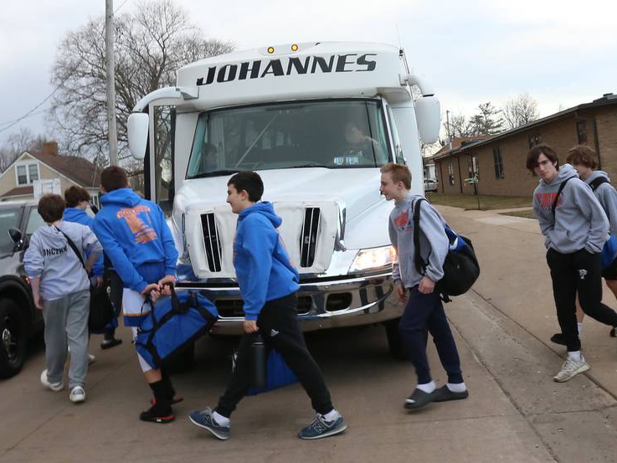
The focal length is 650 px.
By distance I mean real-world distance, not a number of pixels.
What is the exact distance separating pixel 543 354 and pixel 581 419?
5.03ft

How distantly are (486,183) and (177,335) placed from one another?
32324 mm

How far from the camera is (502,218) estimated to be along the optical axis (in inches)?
667

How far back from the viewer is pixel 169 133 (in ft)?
22.0

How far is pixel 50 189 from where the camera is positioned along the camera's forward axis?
20703 mm

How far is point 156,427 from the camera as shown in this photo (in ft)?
15.2

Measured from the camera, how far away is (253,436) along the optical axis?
4334mm

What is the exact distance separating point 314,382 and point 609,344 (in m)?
2.96

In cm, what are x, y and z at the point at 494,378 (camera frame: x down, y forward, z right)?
(115, 513, 146)

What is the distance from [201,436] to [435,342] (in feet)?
5.80

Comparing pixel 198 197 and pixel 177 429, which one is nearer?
pixel 177 429

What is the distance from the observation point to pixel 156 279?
4732mm

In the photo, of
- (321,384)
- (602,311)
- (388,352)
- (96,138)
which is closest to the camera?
(321,384)

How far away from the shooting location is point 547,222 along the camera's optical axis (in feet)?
16.5

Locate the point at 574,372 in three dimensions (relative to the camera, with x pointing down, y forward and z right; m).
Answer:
(1.05, 4.86, 1.98)

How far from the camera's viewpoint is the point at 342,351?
6338 millimetres

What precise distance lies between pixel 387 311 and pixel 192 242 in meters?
1.57

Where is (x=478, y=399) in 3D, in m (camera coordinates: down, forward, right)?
(1.20, 4.65, 1.21)

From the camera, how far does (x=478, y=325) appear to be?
7062 millimetres

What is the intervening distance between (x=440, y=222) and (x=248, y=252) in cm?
136

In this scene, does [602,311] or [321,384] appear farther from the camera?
[602,311]

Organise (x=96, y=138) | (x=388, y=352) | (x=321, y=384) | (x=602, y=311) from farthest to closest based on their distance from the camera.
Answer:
(x=96, y=138) > (x=388, y=352) > (x=602, y=311) > (x=321, y=384)

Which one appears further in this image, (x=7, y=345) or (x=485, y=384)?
(x=7, y=345)
